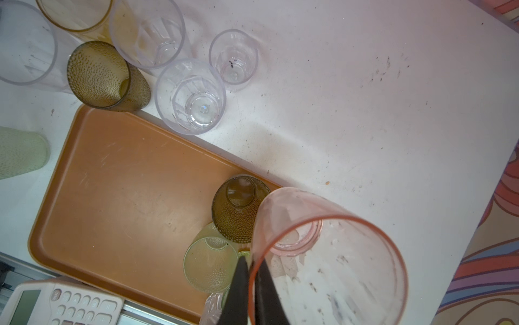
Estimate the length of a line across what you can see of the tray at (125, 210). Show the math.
Actual span ≈ 27.1 cm
Opposite edges: (113, 292), (183, 138)
Span in pixels = √((183 - 113)² + (292 - 138)²) = 169 px
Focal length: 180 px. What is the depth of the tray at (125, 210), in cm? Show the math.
Distance from the camera = focal length · actual span / span in pixels = 180 · 27.1 / 169 = 28.9 cm
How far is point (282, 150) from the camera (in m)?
0.317
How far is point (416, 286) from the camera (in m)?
0.353
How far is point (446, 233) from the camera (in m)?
0.349
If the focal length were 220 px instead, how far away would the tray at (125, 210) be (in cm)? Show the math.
Distance from the camera = focal length · actual span / span in pixels = 220 · 27.1 / 169 = 35.3 cm
